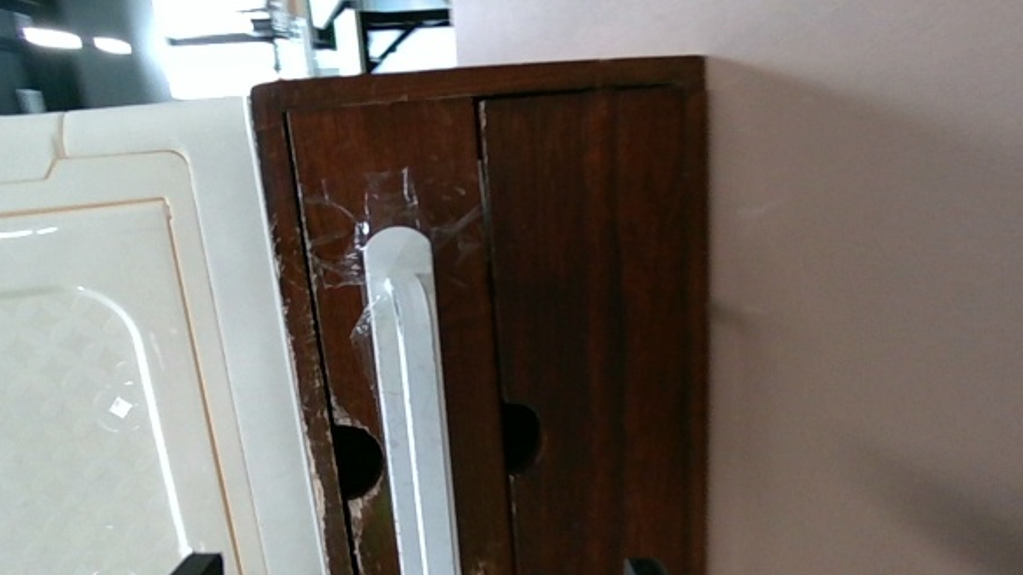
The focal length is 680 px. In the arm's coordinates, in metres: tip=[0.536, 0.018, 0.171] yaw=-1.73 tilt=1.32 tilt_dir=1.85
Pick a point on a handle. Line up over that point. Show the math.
Handle: pixel (399, 252)
Spot straight below the gripper: (996, 393)
Offset right in the picture ~ -0.156 m
Offset up in the picture ~ -0.008 m, ignoring height (the point only appears above the landing spot because of the viewpoint)
Picture right, in the arm's axes = (cos(yaw), sin(yaw)) = (cos(-1.73), sin(-1.73)) = (-0.159, -0.987)
Picture up, in the arm's axes = (-sin(yaw), cos(yaw)) = (0.987, -0.159)
Move = offset right * picture right + offset up * picture up = -0.156 * (-0.159, -0.987) + (-0.008) * (0.987, -0.159) = (0.017, 0.155) m
Target = tip + move = (0.536, 0.018) + (0.017, 0.155) = (0.553, 0.173) m
Length of the move = sqrt(0.017**2 + 0.155**2) = 0.156 m
Lined up before the move (within 0.02 m)? 0.156 >= 0.02, so no
